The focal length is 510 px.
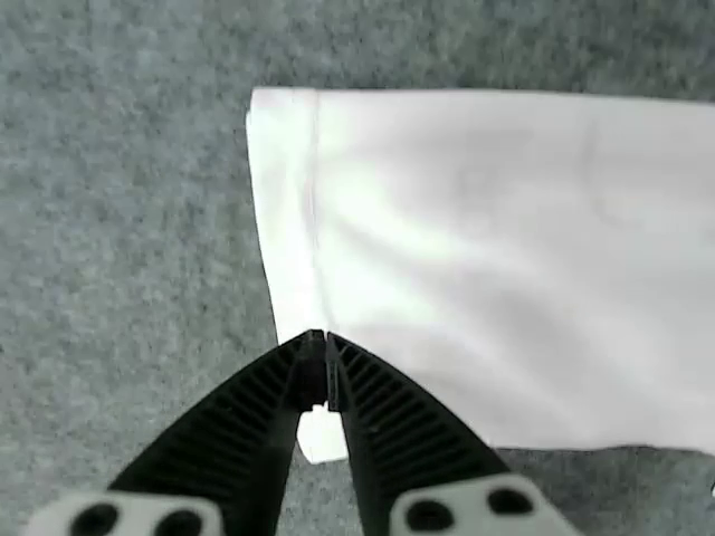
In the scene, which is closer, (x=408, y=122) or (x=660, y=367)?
(x=408, y=122)

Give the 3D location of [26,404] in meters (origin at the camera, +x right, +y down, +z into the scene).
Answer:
(-0.124, 0.056, 0.200)

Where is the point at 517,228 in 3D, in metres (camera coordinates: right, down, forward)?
(0.057, -0.011, 0.165)

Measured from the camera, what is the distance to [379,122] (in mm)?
148

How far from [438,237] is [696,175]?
8.3 centimetres

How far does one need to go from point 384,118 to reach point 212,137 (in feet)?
0.168

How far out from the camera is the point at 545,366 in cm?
18.6

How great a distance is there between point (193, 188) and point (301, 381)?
75 mm

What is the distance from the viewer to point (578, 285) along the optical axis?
6.89 inches

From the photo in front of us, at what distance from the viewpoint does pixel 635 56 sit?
0.145 meters

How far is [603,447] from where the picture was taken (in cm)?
21.1

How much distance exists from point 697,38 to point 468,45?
2.58 inches

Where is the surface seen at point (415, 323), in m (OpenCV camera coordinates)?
(0.025, 0.021, 0.178)

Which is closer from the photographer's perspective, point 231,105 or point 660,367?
point 231,105

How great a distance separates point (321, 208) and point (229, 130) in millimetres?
36

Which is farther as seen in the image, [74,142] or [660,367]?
[660,367]

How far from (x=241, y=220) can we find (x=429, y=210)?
0.198 feet

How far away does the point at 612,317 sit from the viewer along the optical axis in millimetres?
182

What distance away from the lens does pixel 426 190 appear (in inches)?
6.19

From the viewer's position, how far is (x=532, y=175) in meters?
0.160

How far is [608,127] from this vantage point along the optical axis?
0.155m
